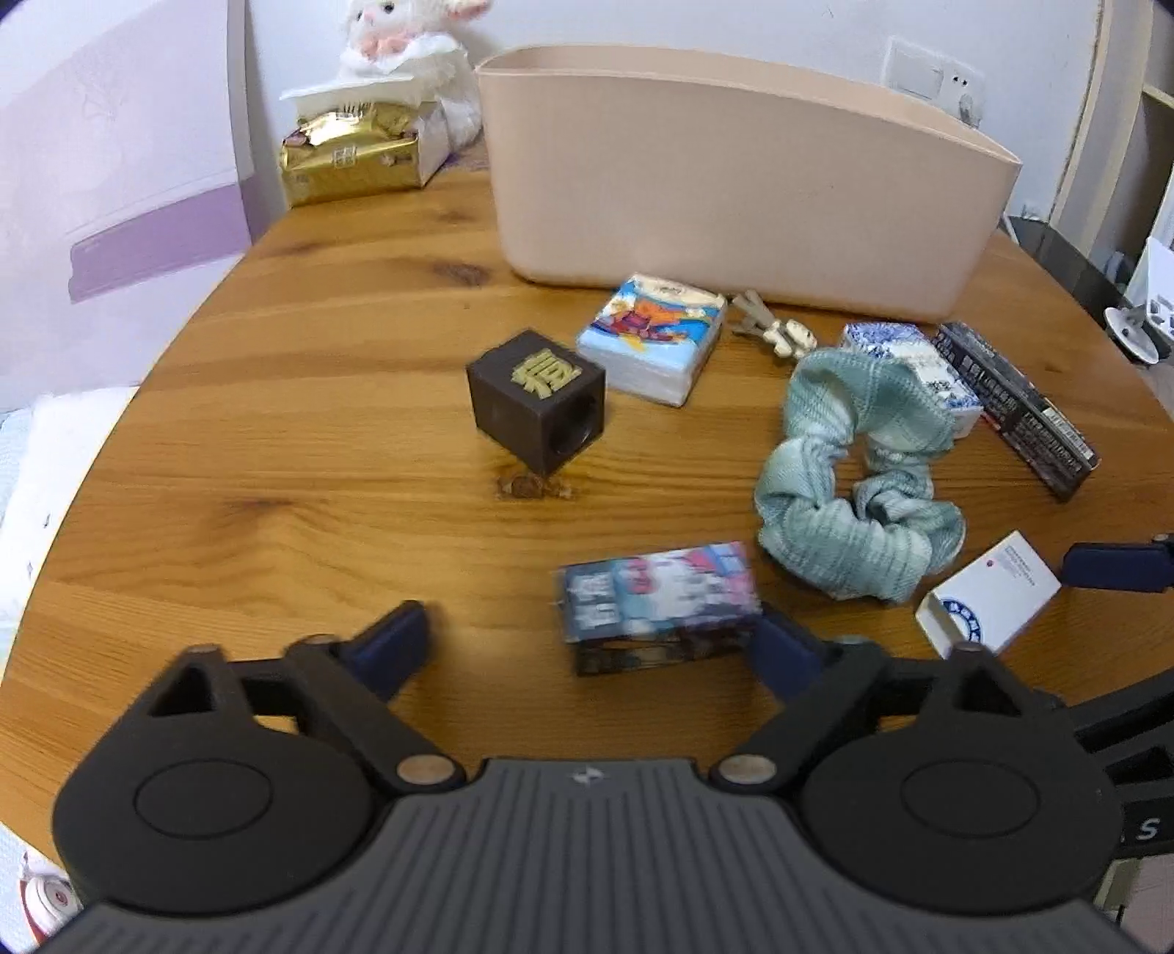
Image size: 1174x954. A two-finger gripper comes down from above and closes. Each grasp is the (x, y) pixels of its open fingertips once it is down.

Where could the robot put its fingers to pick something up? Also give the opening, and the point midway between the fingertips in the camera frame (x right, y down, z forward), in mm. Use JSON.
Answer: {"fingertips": [[447, 390], [643, 453]], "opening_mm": 84, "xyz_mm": [-19, -22, 206]}

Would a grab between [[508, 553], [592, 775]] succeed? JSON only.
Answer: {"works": false, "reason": "slips"}

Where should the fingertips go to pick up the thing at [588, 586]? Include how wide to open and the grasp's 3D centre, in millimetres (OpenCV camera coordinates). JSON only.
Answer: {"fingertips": [[645, 545], [674, 696]], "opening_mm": 50, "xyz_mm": [20, 40, 156]}

